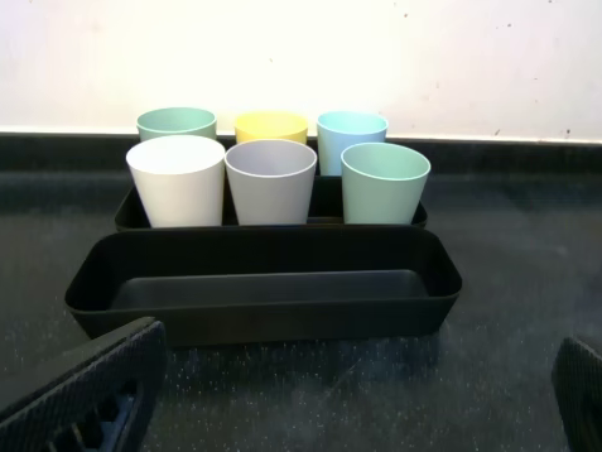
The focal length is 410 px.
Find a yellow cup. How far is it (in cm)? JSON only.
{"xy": [260, 123], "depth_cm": 41.4}
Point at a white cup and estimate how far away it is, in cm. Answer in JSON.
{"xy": [169, 200], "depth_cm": 32.2}
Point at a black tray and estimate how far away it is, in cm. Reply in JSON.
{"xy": [251, 283], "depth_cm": 32.9}
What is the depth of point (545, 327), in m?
0.311
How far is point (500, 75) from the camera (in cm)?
46.8
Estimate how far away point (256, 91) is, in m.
0.447
